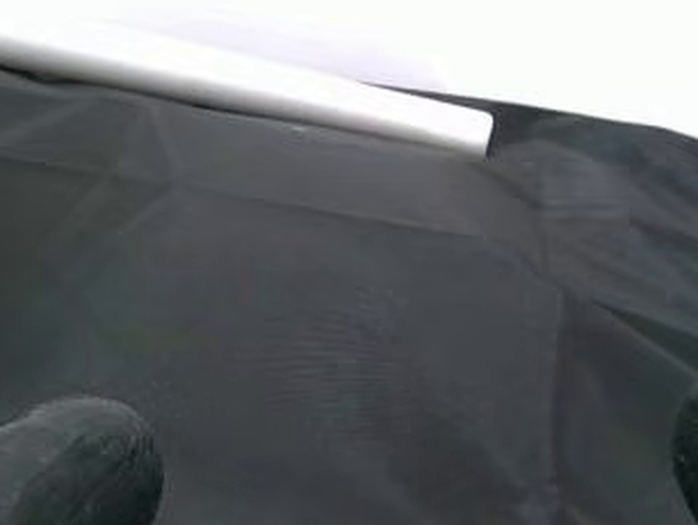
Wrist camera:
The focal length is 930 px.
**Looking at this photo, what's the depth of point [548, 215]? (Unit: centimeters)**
39.2 cm

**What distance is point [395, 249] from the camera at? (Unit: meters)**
0.325 m

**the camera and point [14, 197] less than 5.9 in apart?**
No

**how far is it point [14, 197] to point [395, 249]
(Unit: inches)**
5.4 in

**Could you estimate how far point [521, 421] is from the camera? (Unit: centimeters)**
23.7 cm

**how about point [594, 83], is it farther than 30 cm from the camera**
Yes

